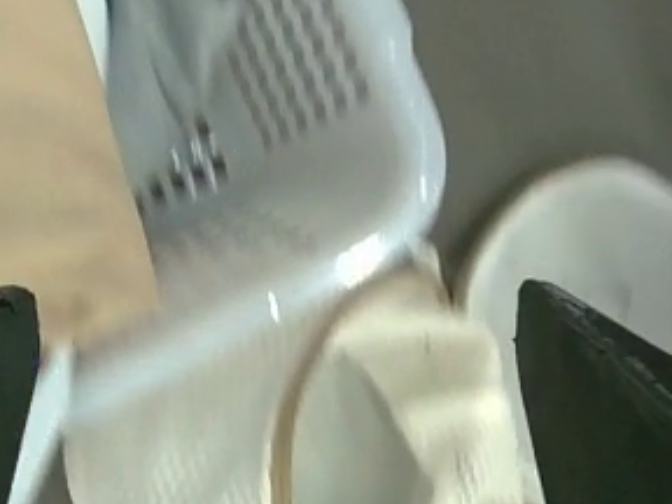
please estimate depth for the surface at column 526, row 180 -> 43.3 centimetres
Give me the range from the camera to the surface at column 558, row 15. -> 44.3 centimetres
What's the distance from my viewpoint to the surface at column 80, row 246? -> 24.6 centimetres
